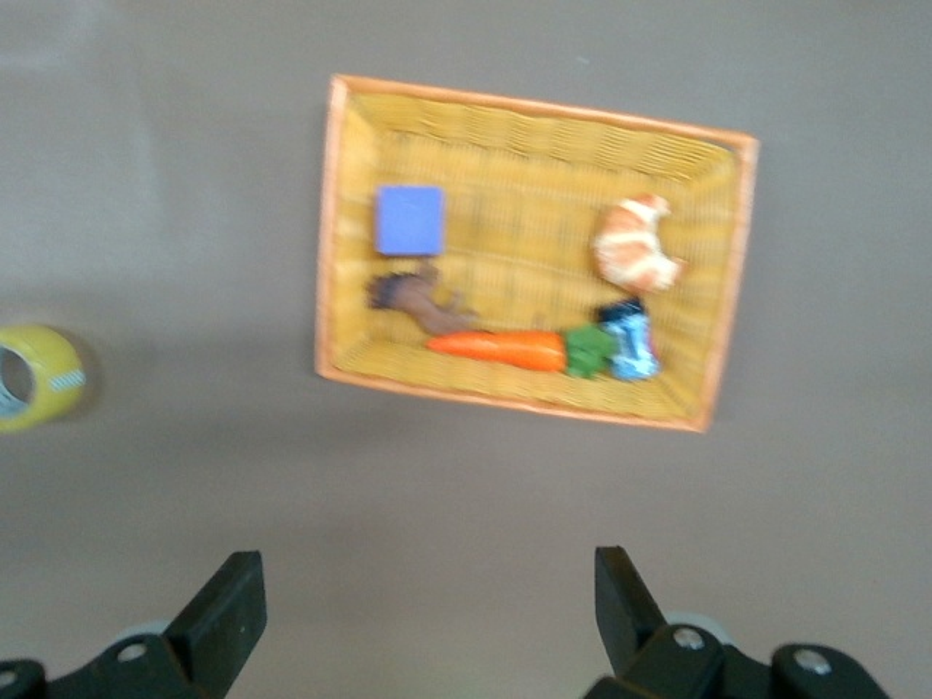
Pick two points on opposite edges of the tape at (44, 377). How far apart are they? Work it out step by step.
True span ≈ 10.3 cm
Edge pixels: (42, 326), (42, 423)
Span in pixels = 423 - 326 = 97 px
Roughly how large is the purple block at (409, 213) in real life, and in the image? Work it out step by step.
True span ≈ 6.3 cm
Edge pixels: (408, 255), (411, 187)
Span in pixels = √((411 - 408)² + (255 - 187)²) = 68 px
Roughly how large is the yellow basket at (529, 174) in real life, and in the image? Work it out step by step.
True span ≈ 40.1 cm
Edge pixels: (322, 226), (738, 285)
Span in pixels = √((738 - 322)² + (285 - 226)²) = 420 px
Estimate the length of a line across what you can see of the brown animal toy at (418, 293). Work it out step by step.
True span ≈ 10.4 cm
Edge pixels: (383, 277), (474, 320)
Span in pixels = √((474 - 383)² + (320 - 277)²) = 101 px
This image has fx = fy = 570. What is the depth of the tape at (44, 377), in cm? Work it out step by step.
Depth = focal length · true span / span in pixels = 570 · 10.3 / 97 = 60.5 cm
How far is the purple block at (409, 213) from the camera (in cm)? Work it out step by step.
Depth = focal length · true span / span in pixels = 570 · 6.3 / 68 = 52.8 cm
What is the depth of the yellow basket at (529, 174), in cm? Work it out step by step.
Depth = focal length · true span / span in pixels = 570 · 40.1 / 420 = 54.4 cm
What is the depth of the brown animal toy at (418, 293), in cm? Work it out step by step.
Depth = focal length · true span / span in pixels = 570 · 10.4 / 101 = 58.7 cm
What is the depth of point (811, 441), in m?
0.626
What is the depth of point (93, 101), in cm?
57.6
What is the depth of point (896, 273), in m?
0.595
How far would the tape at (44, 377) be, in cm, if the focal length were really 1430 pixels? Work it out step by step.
Depth = focal length · true span / span in pixels = 1430 · 10.3 / 97 = 151.8 cm
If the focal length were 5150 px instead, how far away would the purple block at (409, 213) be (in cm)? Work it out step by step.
Depth = focal length · true span / span in pixels = 5150 · 6.3 / 68 = 477.1 cm
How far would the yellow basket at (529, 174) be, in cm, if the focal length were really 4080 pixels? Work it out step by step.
Depth = focal length · true span / span in pixels = 4080 · 40.1 / 420 = 389.5 cm
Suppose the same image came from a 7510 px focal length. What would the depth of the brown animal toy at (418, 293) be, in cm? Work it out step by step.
Depth = focal length · true span / span in pixels = 7510 · 10.4 / 101 = 773.3 cm
